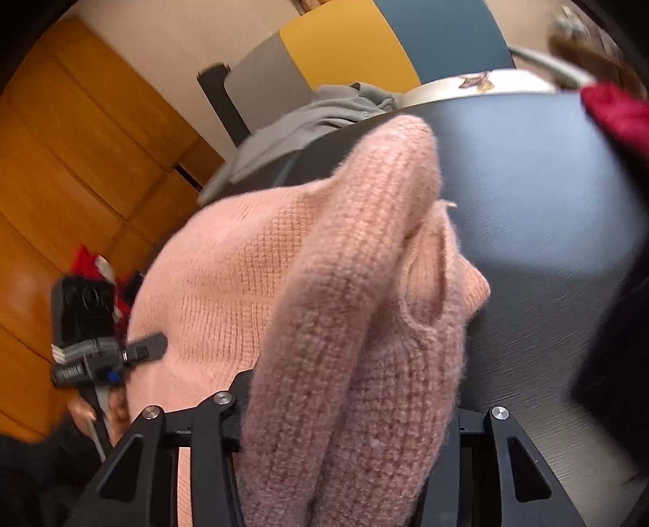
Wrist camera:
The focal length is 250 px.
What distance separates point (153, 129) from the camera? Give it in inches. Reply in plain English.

The range from the camera to point (153, 129) is 41.0 inches.

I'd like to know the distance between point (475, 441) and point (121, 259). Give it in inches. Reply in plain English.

Measured in 3D, the distance from point (475, 441) to point (121, 259) is 53.7 inches.

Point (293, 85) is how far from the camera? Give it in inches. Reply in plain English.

In this image, the depth of point (293, 85) is roughly 29.4 inches.

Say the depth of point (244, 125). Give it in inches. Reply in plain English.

Point (244, 125) sits 38.2 inches from the camera.

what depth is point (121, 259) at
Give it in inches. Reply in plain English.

Point (121, 259) has a depth from the camera of 36.4 inches.

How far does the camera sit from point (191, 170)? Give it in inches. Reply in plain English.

In camera coordinates, point (191, 170) has a depth of 50.5 inches.

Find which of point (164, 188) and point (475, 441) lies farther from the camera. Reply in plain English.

Given point (164, 188) and point (475, 441), the farther one from the lens is point (164, 188).

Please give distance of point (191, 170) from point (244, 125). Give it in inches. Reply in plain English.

The 3D distance between point (191, 170) and point (244, 125) comes to 21.5 inches.

